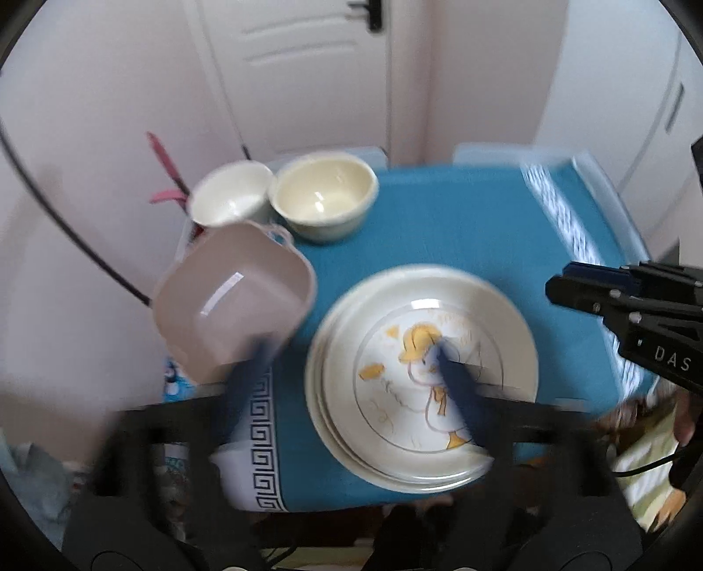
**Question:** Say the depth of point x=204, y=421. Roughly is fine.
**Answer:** About 64 mm from the camera.

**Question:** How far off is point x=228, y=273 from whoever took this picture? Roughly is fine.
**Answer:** That's 263 mm.

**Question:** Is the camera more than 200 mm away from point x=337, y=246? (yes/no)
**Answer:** yes

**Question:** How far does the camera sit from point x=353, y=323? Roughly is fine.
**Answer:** Estimated at 209 mm.

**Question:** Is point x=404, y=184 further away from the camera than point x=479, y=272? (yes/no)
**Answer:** yes

